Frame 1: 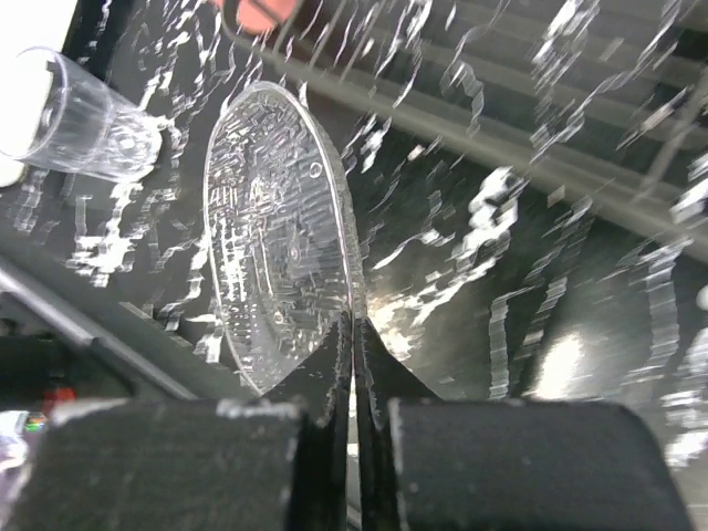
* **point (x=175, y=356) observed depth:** 34.0 cm
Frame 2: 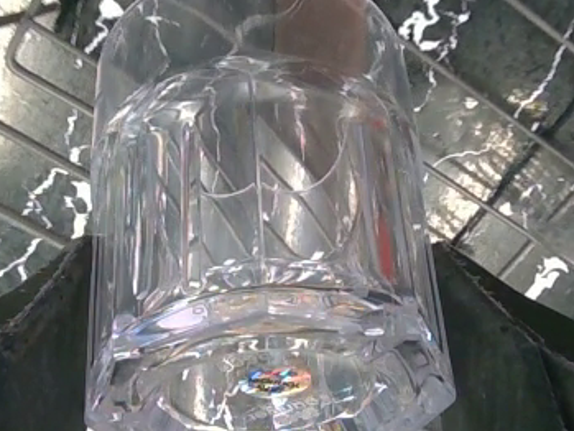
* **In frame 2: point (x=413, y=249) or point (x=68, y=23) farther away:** point (x=68, y=23)
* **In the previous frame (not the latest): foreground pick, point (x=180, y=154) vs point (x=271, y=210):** point (x=271, y=210)
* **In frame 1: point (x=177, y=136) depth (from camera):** 36.4 cm
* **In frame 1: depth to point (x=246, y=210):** 20.4 cm
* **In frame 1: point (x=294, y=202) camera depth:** 18.4 cm
